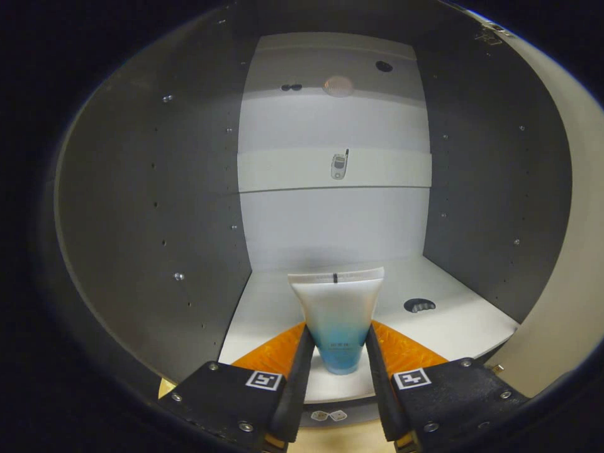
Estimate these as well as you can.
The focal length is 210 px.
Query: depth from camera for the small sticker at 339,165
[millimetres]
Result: Looks like 312 mm.
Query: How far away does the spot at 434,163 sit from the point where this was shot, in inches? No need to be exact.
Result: That's 12 in.
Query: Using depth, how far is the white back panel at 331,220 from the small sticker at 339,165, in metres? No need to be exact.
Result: Roughly 0.11 m.
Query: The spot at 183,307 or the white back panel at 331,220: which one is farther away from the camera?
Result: Farther: the white back panel at 331,220
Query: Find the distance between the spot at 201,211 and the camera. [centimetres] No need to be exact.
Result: Somewhere near 20 cm.
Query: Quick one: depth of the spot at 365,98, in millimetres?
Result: That's 277 mm.
